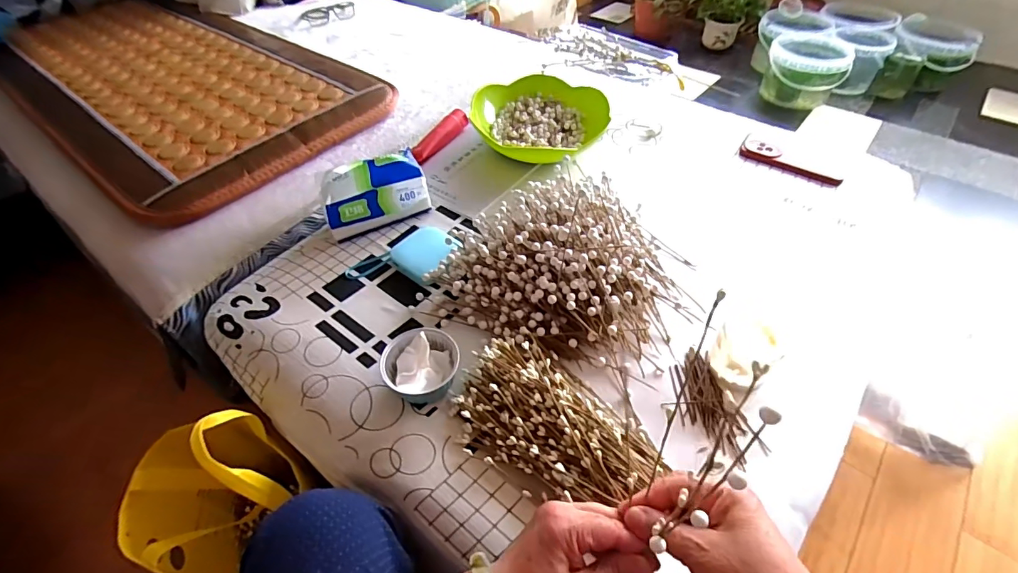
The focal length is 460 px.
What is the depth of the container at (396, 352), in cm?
50.2
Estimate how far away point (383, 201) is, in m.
0.62
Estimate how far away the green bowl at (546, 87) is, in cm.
80.9
